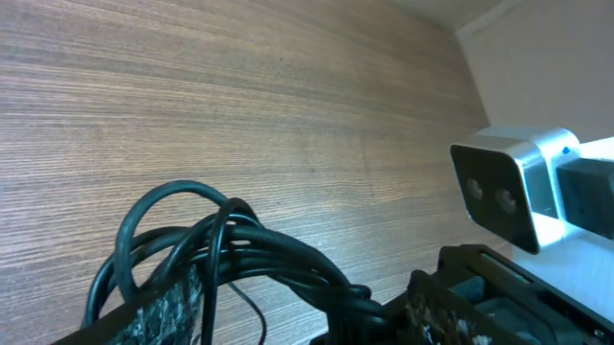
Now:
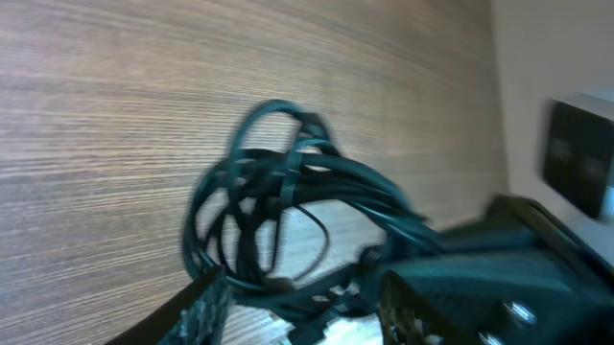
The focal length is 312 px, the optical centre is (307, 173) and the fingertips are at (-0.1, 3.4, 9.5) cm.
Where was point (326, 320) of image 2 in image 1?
out of view
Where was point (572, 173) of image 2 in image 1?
[494, 209]
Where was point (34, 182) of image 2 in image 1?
[18, 272]
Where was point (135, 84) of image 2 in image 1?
[117, 171]
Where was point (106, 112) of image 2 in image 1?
[89, 199]
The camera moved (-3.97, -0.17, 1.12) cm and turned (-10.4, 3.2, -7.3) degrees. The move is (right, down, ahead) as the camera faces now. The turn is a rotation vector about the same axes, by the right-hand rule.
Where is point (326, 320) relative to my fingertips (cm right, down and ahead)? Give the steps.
Match in image 1: out of view, so can't triangulate
Estimated depth ~ 14.1 cm
Right of the camera = (x - centre x) * depth / focal length = (326 - 307) * 14.1 / 312 = 0.9 cm
Down from the camera = (y - centre y) * depth / focal length = (320 - 173) * 14.1 / 312 = 6.6 cm
From the fingertips = (right, down, depth) - fingertips = (0.9, 6.6, 14.1) - (-0.1, 3.4, 9.5) = (1.0, 3.2, 4.6) cm
Would the fingertips close on that exact spot? no
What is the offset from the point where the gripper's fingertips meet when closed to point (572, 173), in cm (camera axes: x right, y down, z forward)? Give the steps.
Match in image 1: (494, 209)
Lens distortion: small
Without the rotation = (494, 209) rotated by (10.4, -3.2, 7.3) degrees = (467, 174)
Parallax in x = 467 - 572 = -105 px
Pixels from centre = 467 - 307 = 160 px
Depth = (focal length * move right - pixels from centre * move ahead) / parallax = (312 * (-3.97) - 160 * 1.12) / (-105) = (-1238.64 - 179.2) / (-105) = -1417.84 / (-105) = 13.5 cm
Right of the camera = (x - centre x) * depth / focal length = (572 - 307) * 13.5 / 312 = 11.5 cm
Down from the camera = (y - centre y) * depth / focal length = (173 - 173) * 13.5 / 312 = 0.0 cm
From the fingertips = (right, down, depth) - fingertips = (11.5, 0.0, 13.5) - (-0.1, 3.4, 9.5) = (11.6, -3.4, 4.0) cm
Would the fingertips close on that exact spot? no
